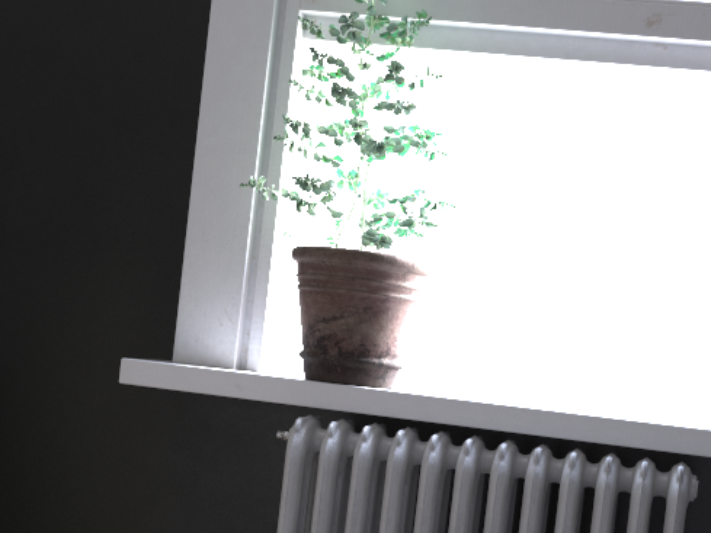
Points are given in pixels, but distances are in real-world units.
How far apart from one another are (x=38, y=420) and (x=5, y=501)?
260 mm

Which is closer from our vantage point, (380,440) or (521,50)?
(380,440)

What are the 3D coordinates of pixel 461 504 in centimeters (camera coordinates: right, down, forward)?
(26, 58, 310)

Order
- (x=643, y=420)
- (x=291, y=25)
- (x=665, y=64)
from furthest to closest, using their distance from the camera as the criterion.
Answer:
(x=291, y=25), (x=665, y=64), (x=643, y=420)

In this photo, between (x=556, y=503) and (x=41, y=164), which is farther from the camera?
(x=41, y=164)

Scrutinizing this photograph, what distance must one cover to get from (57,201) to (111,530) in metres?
0.96

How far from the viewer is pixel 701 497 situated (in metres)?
3.32

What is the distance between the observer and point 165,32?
3.84 meters

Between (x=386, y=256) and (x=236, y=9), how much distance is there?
2.79 ft

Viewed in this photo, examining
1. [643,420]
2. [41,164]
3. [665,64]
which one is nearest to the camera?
[643,420]

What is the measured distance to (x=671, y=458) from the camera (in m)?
3.35

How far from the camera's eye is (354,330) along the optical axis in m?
3.30

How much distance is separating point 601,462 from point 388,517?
541mm

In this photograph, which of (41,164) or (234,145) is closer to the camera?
(234,145)

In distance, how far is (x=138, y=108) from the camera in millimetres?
3837

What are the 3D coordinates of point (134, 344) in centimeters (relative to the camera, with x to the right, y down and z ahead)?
(-63, 23, 378)

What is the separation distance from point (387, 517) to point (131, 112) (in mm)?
1446

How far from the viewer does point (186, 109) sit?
150 inches

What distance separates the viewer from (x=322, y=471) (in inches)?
126

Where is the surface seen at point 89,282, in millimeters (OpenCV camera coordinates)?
(-759, 52, 3831)

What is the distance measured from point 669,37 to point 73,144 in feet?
5.64

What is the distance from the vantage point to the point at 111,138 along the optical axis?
12.6ft

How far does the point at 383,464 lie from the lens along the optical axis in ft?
11.0
